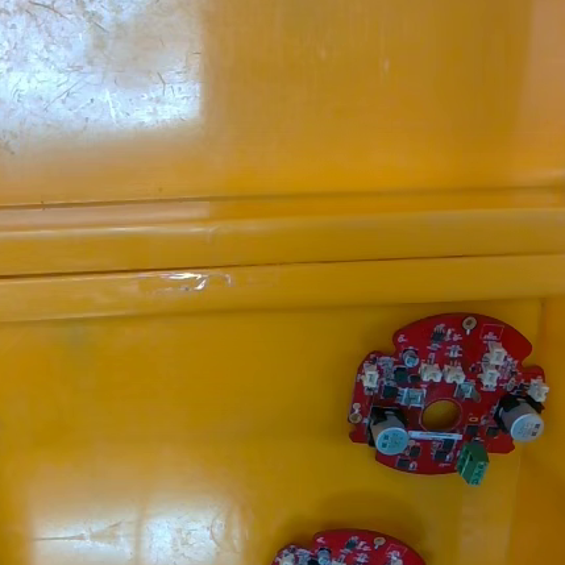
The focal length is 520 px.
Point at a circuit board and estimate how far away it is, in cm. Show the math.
Location: (473, 366)
Opposite edges: (352, 424), (522, 366)
Apparent size = √((522 − 352)² + (424 − 366)²) = 180 px
True size ≈ 8.5 cm
Depth = focal length × true size ÷ apparent size = 520 × 8.5 ÷ 180 = 24.6 cm
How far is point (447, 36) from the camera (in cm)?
20.8
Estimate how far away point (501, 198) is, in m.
0.212
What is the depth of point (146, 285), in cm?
17.4
